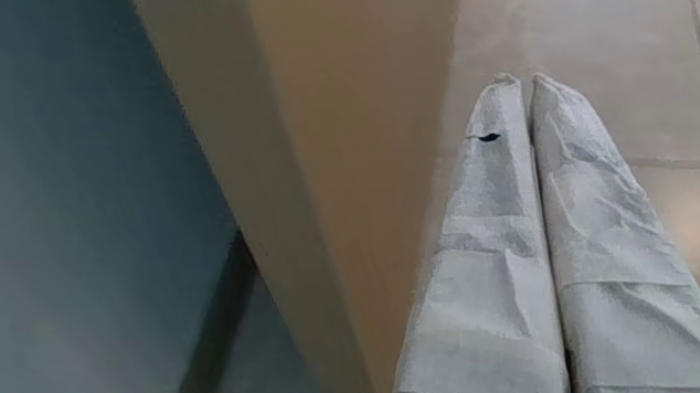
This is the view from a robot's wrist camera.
- Along the viewing direction, how far away is pixel (638, 50), in centimetres? Reply in plain English.
- 108.2 centimeters or so.
- Let me know whether pixel (386, 253) is farther from the camera than 200 centimeters.
- No
- What depth does the camera see pixel (356, 50) at, in centimetres? Reply in plain English.
- Maybe 52.9 centimeters.
- Could you estimate how far pixel (108, 101) is from the camera, in centimetres? Reply in plain English.
- 62.2 centimeters or so.
